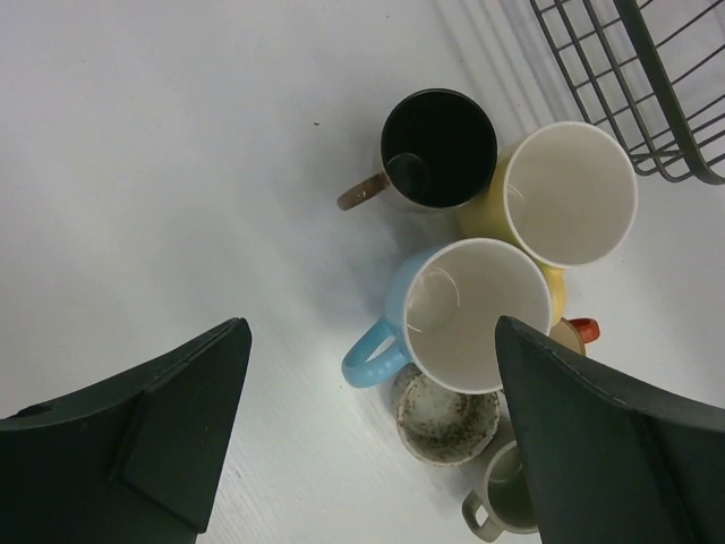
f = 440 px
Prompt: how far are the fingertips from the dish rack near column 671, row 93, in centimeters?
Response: 21.5

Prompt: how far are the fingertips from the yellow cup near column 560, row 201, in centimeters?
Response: 19.7

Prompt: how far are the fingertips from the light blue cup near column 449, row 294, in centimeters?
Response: 18.9

